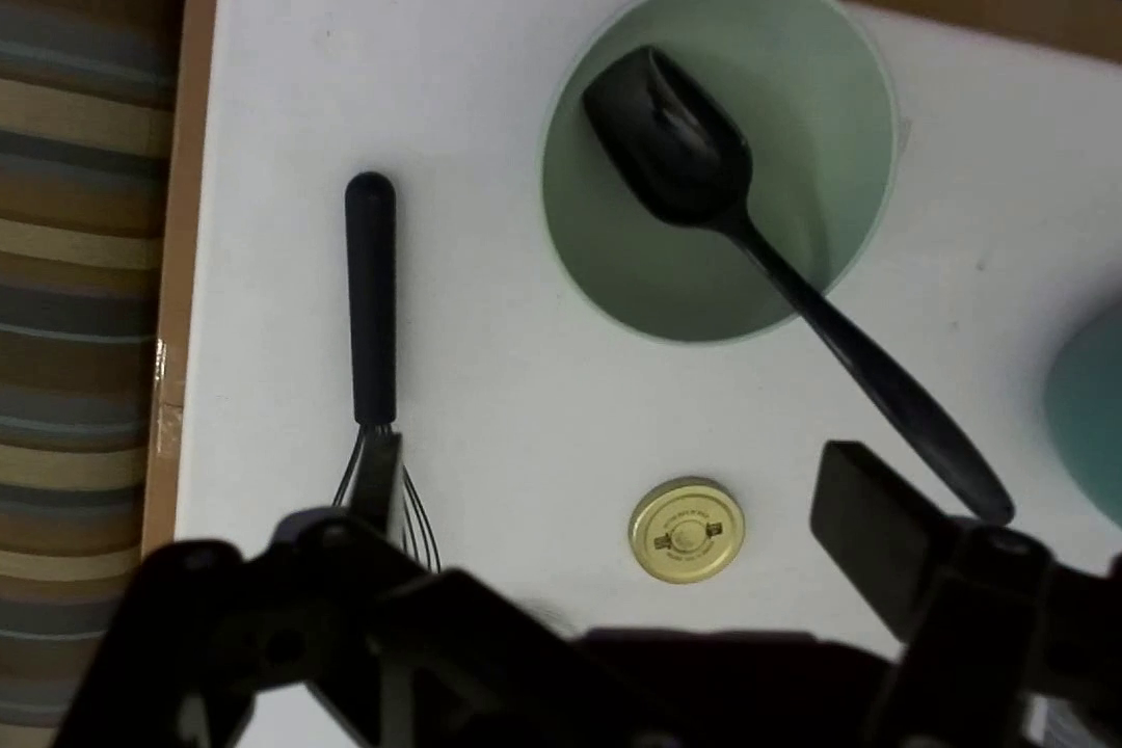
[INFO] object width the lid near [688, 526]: 67 mm
